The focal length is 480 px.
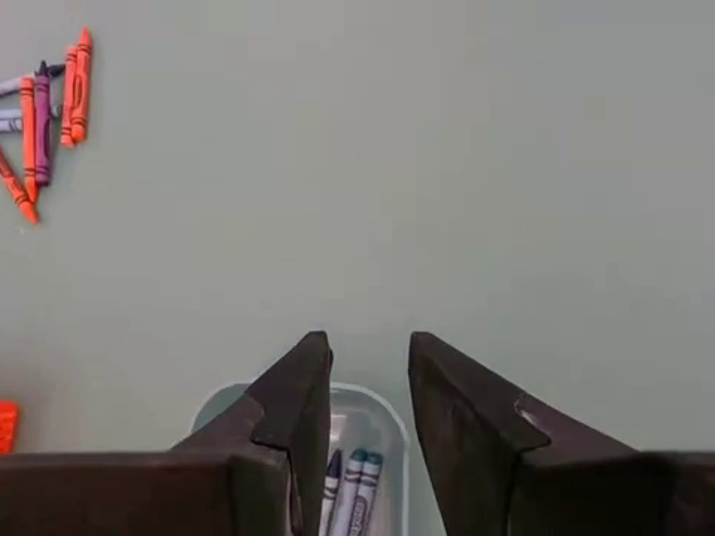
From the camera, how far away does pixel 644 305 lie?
26.3 cm

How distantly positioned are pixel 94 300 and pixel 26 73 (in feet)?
0.645

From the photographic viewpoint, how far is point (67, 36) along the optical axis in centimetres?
35.7

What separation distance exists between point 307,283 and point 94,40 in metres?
0.257

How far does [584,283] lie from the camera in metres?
0.270

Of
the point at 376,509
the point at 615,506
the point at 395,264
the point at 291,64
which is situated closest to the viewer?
the point at 615,506

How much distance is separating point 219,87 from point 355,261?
0.522ft

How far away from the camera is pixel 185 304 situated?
0.298 meters

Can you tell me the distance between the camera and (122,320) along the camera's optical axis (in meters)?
0.300

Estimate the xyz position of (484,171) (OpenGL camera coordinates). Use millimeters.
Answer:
(75, 57, -292)

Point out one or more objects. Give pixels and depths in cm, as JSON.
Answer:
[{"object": "pale blue tray", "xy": [367, 441], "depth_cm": 26.1}]

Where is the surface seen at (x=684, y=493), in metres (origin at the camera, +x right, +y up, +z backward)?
(0.024, -0.017, -0.037)

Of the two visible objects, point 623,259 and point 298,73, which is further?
point 298,73

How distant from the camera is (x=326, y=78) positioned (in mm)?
320

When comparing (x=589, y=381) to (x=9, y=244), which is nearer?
(x=589, y=381)

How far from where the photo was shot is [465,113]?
30.2 centimetres

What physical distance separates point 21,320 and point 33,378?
4.1cm

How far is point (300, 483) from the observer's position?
0.064m
